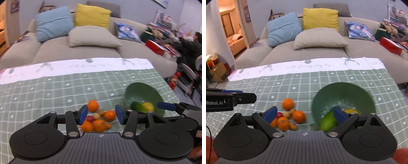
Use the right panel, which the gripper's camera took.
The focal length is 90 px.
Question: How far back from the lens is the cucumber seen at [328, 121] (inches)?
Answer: ~8.0 inches

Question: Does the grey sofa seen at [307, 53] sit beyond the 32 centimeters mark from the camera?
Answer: yes

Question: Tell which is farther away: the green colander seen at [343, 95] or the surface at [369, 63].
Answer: the surface at [369, 63]

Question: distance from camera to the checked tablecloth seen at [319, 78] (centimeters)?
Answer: ~46.7 centimeters

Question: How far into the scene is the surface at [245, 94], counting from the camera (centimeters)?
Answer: ~12.5 centimeters

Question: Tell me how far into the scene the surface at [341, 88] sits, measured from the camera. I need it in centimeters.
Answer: ~31.7 centimeters

